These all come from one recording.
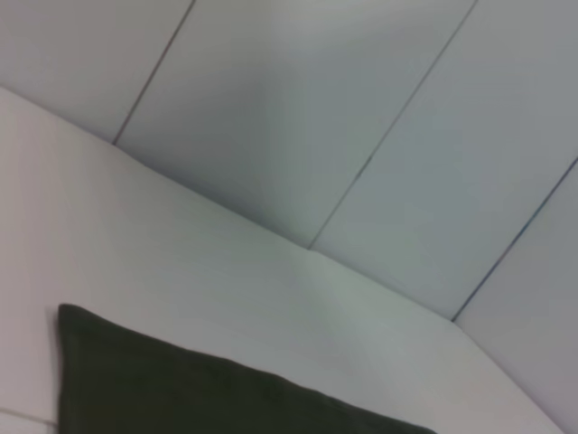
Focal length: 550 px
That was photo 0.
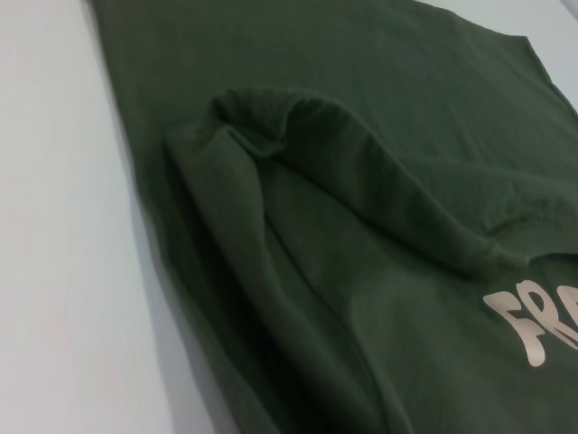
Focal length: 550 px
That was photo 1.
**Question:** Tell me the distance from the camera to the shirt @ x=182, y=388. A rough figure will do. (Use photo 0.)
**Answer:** ~0.37m

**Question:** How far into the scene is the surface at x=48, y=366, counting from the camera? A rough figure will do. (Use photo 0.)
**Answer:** ~0.32m

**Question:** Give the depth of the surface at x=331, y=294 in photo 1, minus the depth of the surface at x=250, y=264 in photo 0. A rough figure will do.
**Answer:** -0.45m

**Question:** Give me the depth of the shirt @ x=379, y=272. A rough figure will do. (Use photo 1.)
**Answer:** ~0.27m

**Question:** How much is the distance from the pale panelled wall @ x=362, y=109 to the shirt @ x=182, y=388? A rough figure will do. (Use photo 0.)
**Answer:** ~0.63m

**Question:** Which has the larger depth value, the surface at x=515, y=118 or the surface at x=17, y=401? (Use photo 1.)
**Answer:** the surface at x=515, y=118

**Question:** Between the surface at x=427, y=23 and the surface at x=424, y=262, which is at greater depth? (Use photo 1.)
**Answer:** the surface at x=427, y=23

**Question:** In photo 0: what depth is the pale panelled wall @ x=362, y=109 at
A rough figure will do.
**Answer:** ~0.89m

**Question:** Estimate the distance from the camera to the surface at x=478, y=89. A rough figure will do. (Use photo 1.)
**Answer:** ~0.47m

